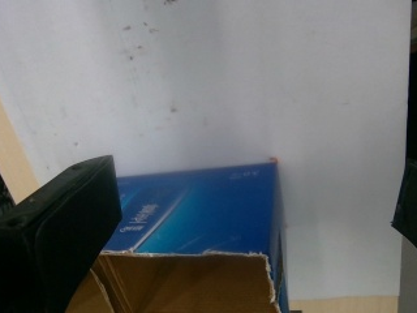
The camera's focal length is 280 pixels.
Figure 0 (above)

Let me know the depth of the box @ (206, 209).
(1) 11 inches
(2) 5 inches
1
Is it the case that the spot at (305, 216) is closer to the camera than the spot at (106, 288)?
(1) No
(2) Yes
1
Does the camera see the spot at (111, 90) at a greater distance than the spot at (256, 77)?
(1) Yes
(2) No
1
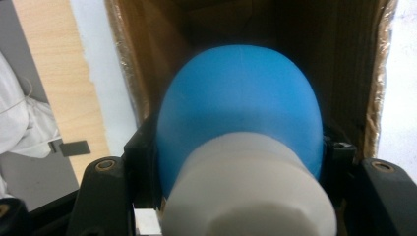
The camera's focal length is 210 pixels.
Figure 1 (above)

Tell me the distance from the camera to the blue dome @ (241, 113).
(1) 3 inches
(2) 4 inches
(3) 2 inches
1
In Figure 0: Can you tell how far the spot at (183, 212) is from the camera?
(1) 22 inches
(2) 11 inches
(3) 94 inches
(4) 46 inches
2
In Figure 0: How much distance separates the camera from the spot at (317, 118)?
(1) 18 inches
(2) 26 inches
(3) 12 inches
3
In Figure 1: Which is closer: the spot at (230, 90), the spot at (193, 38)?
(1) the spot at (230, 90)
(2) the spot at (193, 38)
1
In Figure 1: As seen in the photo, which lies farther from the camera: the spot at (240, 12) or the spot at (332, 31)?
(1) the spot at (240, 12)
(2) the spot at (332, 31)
1
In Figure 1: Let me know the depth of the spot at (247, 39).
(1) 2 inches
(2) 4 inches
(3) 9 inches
3
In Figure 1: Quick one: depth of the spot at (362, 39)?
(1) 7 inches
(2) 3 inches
2
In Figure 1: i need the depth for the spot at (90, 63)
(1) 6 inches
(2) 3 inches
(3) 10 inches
3
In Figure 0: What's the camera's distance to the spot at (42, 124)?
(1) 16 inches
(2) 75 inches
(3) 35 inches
1
